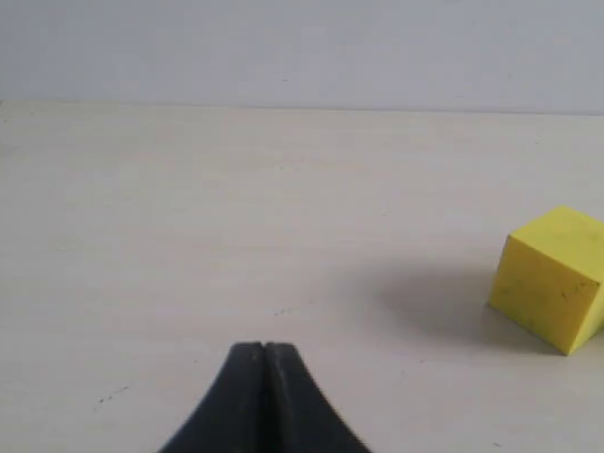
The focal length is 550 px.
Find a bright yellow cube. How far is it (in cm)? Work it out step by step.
Location: (560, 278)
Edge pixels: (527, 331), (598, 221)
Size in the image = √((598 − 527)² + (331 − 221)²) = 131 px
Actual size ≈ 8.4 cm
Depth = focal length × actual size ÷ size in the image = 550 × 8.4 ÷ 131 = 35.3 cm
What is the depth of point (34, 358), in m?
0.348
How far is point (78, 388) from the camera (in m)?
0.330
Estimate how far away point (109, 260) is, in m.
0.427
